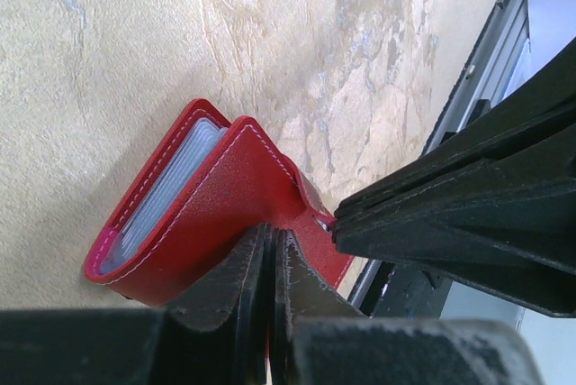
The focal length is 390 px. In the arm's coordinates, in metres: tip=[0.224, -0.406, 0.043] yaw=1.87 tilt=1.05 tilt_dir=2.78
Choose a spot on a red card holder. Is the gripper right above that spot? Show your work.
Red card holder: pixel (248, 188)
Spot straight below the gripper: (218, 220)
Error right in the image: about -0.008 m (as if seen from straight overhead; perspective puts the point's pixel right of the landing spot)
Error up in the image: about 0.017 m
Image right, in the arm's axes = (cos(yaw), sin(yaw)) = (cos(1.87), sin(1.87)) = (-0.295, 0.956)
Image up, in the arm's axes = (-sin(yaw), cos(yaw)) = (-0.956, -0.295)
Move = error right * image right + error up * image up = -0.008 * (-0.295, 0.956) + 0.017 * (-0.956, -0.295) = (-0.014, -0.013) m
New position = tip + move = (0.224, -0.406) + (-0.014, -0.013) = (0.210, -0.419) m
Length of the move = sqrt((-0.014)^2 + (-0.013)^2) = 0.019 m
Lined up (within 0.02 m)? 0.019 < 0.02, so yes
